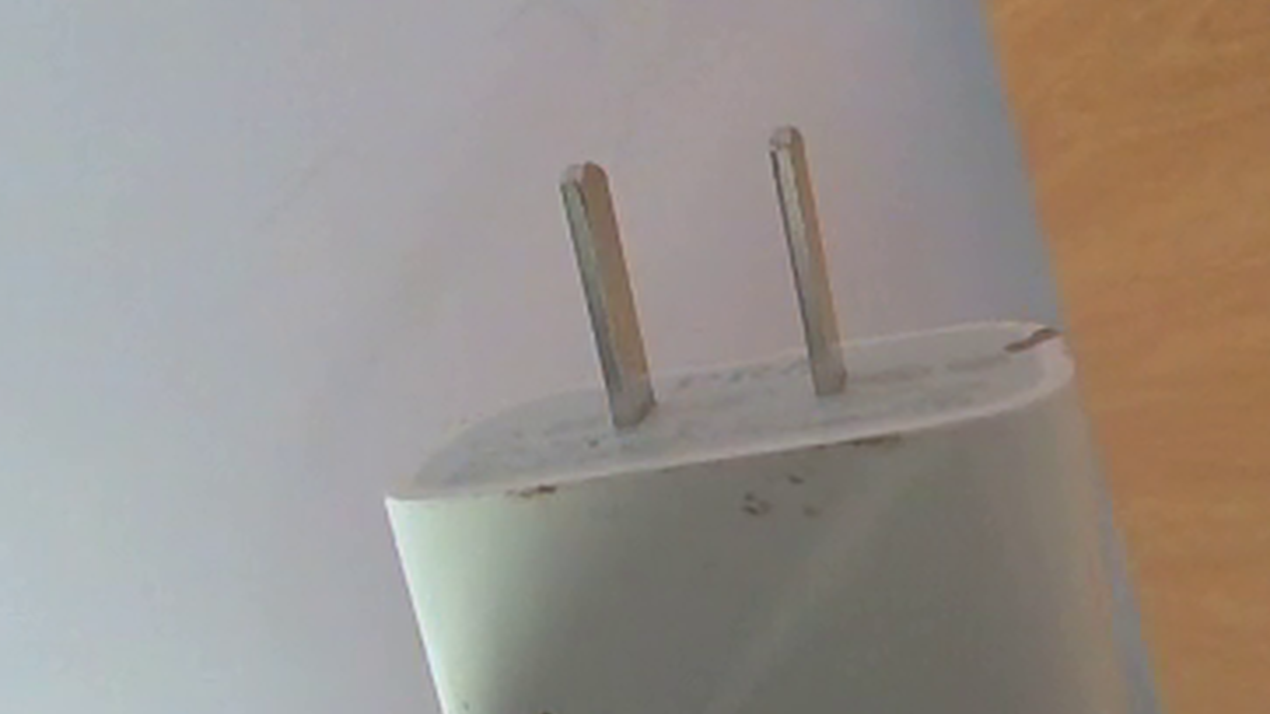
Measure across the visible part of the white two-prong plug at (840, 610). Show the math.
Physical size: about 4.1 cm
Opposite edges: (438, 687), (1101, 561)
Size in the image = sqrt((1101 - 438)^2 + (687 - 561)^2) = 675 px
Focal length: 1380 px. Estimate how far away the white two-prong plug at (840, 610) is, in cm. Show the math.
Depth = focal length * physical size / size in the image = 1380 * 4.1 / 675 = 8.4 cm
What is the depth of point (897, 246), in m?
0.643
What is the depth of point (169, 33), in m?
0.545
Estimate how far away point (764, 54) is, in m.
0.623
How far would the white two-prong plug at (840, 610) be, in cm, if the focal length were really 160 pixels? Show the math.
Depth = focal length * physical size / size in the image = 160 * 4.1 / 675 = 1.0 cm
